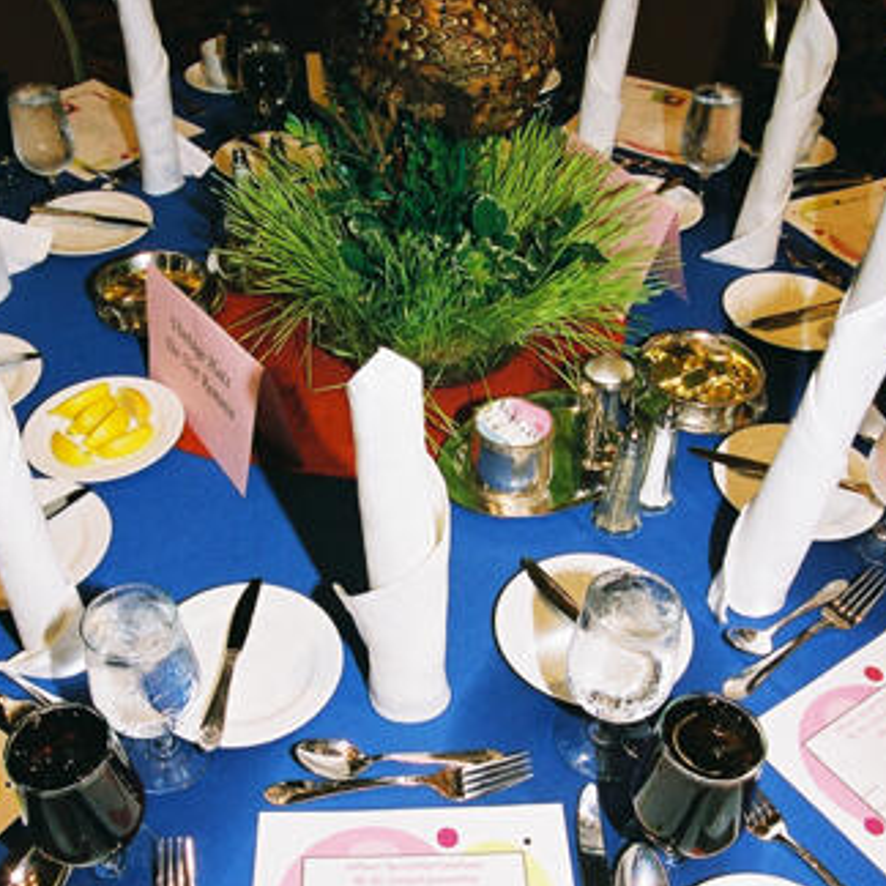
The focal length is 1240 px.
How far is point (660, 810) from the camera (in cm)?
71.5
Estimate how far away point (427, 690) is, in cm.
80.0
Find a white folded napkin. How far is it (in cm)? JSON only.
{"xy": [400, 542], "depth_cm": 72.9}
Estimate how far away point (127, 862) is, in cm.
74.2
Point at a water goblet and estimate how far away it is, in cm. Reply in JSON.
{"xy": [619, 663], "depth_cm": 74.8}
